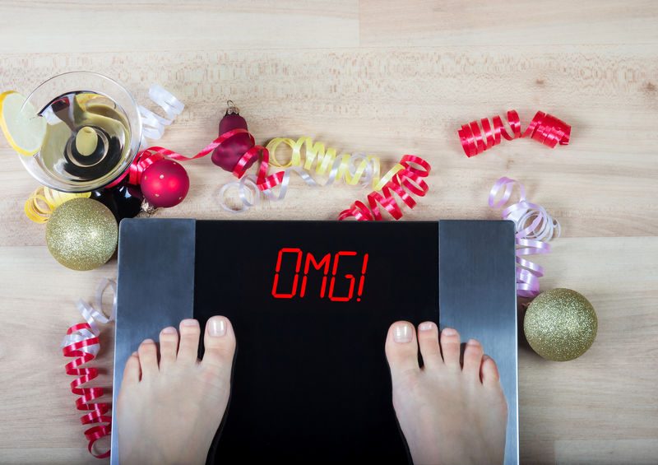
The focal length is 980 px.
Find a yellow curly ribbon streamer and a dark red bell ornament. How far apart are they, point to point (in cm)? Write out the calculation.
Yellow curly ribbon streamer: pixel (329, 162), depth ≈ 79.6 cm
Dark red bell ornament: pixel (234, 142), depth ≈ 77.8 cm
Offset in the image plane ≈ 7.7 cm
Depth offset = 79.6 - 77.8 = 1.8 cm
Total distance = √(offset in the image plane² + depth offset²) = √(7.7² + 1.8²) = 7.9 cm
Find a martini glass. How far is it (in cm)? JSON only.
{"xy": [83, 132], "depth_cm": 77.7}
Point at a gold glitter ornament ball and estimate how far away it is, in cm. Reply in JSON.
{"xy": [81, 234], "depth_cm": 75.2}
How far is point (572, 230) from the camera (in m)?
0.804
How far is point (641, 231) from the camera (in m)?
0.804
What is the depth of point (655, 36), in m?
0.814
